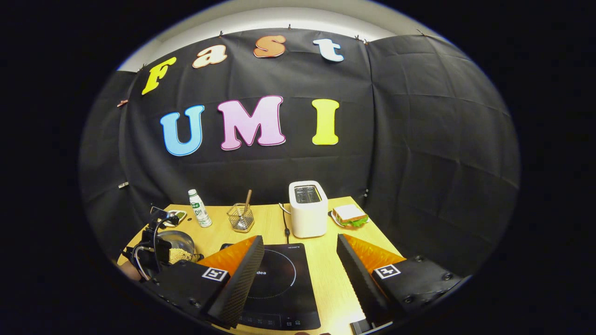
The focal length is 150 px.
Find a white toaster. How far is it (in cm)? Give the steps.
Location: (309, 201)
Endpoints: (291, 210), (328, 207)
Apparent size = √((328 − 291)² + (210 − 207)²) = 37 px
Actual size ≈ 11.9 cm
Depth = focal length × actual size ÷ apparent size = 150 × 11.9 ÷ 37 = 48.2 cm
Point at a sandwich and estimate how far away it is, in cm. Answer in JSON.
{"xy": [348, 215], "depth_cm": 54.0}
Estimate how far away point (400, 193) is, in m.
0.782
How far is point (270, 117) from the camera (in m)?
0.793
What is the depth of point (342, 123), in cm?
87.9
